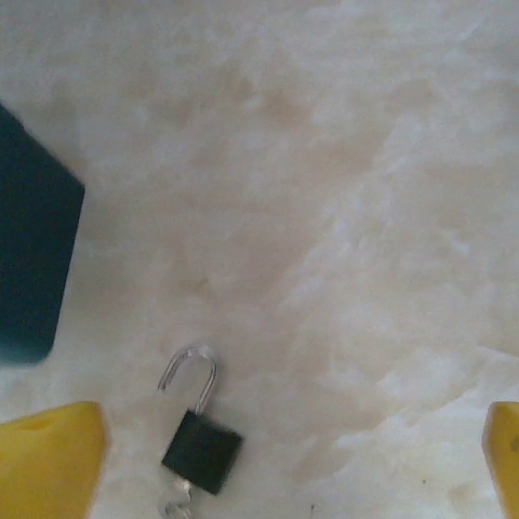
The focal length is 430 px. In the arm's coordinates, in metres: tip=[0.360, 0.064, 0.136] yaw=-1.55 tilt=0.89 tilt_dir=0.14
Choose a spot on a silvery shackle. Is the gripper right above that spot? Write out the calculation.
Silvery shackle: at (190, 372)
Spot straight below the gripper: (333, 442)
Offset right in the picture ~ -0.075 m
Offset up in the picture ~ 0.036 m
Picture right, in the arm's axes = (cos(yaw), sin(yaw)) = (cos(-1.55), sin(-1.55)) = (0.021, -1.000)
Picture up, in the arm's axes = (-sin(yaw), cos(yaw)) = (1.000, 0.021)
Move = offset right * picture right + offset up * picture up = -0.075 * (0.021, -1.000) + 0.036 * (1.000, 0.021) = (0.034, 0.076) m
Target = tip + move = (0.360, 0.064) + (0.034, 0.076) = (0.394, 0.140) m
Length of the move = sqrt(0.034**2 + 0.076**2) = 0.083 m
Lined up (within 0.02 m)? 0.083 >= 0.02, so no
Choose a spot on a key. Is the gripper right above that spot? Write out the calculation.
Key: at (178, 504)
Spot straight below the gripper: (333, 442)
Offset right in the picture ~ -0.077 m
Offset up in the picture ~ -0.026 m
Picture right, in the arm's axes = (cos(yaw), sin(yaw)) = (cos(-1.55), sin(-1.55)) = (0.021, -1.000)
Picture up, in the arm's axes = (-sin(yaw), cos(yaw)) = (1.000, 0.021)
Move = offset right * picture right + offset up * picture up = -0.077 * (0.021, -1.000) + (-0.026) * (1.000, 0.021) = (-0.028, 0.076) m
Target = tip + move = (0.360, 0.064) + (-0.028, 0.076) = (0.332, 0.140) m
Length of the move = sqrt((-0.028)**2 + 0.076**2) = 0.081 m
Lined up (within 0.02 m)? 0.081 >= 0.02, so no
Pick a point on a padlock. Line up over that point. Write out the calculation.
Padlock: at (199, 449)
Spot straight below the gripper: (333, 442)
Offset right in the picture ~ -0.063 m
Offset up in the picture ~ -0.003 m
Picture right, in the arm's axes = (cos(yaw), sin(yaw)) = (cos(-1.55), sin(-1.55)) = (0.021, -1.000)
Picture up, in the arm's axes = (-sin(yaw), cos(yaw)) = (1.000, 0.021)
Move = offset right * picture right + offset up * picture up = -0.063 * (0.021, -1.000) + (-0.003) * (1.000, 0.021) = (-0.004, 0.063) m
Target = tip + move = (0.360, 0.064) + (-0.004, 0.063) = (0.356, 0.127) m
Length of the move = sqrt((-0.004)**2 + 0.063**2) = 0.063 m
Lined up already (within 0.02 m)? 0.063 >= 0.02, so no
